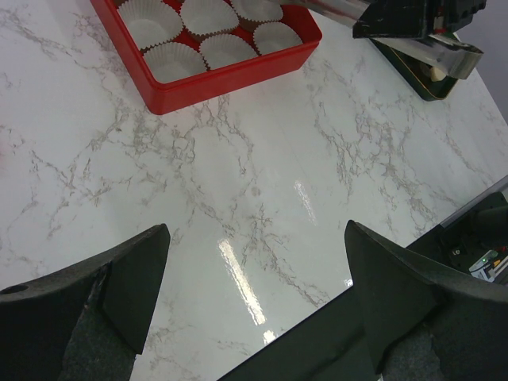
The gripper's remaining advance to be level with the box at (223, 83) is 26.7 cm.
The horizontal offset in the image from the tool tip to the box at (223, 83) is 4.1 cm to the left.
